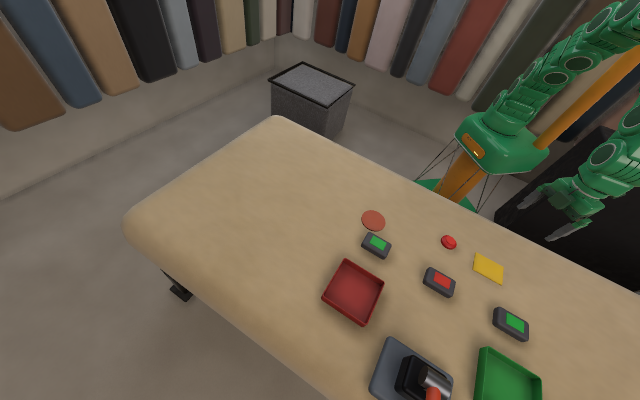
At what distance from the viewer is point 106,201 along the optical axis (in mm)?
1556

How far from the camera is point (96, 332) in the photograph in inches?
44.71

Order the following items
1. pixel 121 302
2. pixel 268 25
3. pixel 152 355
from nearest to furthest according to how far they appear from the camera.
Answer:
pixel 152 355
pixel 121 302
pixel 268 25

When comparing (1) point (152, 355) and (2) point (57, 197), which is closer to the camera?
(1) point (152, 355)

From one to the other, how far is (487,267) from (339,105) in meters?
1.568

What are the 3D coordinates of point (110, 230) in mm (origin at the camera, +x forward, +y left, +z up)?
(1444, 1235, -180)

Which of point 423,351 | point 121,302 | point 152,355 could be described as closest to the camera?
point 423,351

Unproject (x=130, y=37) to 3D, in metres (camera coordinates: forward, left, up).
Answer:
(1.193, 0.924, 0.792)

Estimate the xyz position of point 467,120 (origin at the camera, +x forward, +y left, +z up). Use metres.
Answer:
(1.173, -0.707, 0.381)

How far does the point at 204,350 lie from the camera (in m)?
1.155

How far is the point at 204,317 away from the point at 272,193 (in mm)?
813

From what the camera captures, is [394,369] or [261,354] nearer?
[394,369]

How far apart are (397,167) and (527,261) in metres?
1.405

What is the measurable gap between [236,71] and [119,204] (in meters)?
1.715

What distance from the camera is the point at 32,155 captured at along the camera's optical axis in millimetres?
1479

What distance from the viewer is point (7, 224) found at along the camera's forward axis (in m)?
1.376

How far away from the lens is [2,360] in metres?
1.029

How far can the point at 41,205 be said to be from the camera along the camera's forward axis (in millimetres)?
1475

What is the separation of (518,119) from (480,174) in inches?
12.76

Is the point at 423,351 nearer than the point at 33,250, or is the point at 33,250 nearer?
the point at 423,351

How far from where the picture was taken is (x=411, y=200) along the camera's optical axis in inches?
39.08

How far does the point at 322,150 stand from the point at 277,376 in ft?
3.487

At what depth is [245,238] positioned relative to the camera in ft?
2.553
